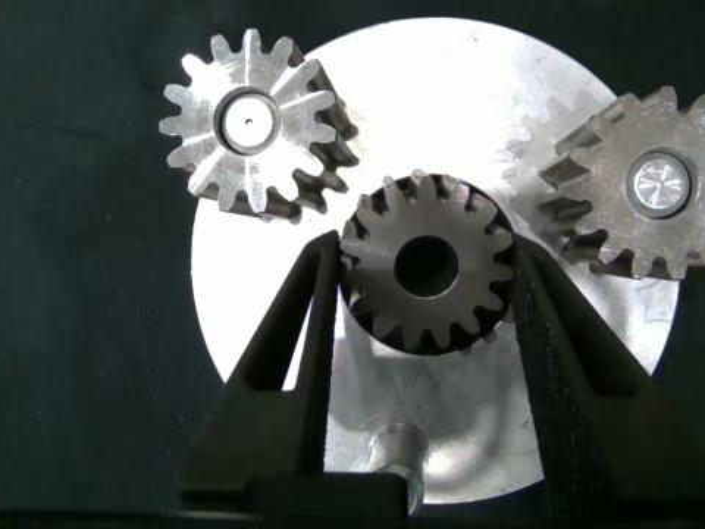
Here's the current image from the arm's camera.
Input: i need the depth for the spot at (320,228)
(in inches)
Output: 5.3 inches
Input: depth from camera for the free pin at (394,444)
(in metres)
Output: 0.123 metres
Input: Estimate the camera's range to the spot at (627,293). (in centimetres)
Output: 12.5 centimetres
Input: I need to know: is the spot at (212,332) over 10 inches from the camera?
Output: no
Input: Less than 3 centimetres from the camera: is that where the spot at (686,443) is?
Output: no
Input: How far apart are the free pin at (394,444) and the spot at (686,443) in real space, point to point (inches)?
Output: 2.8 inches
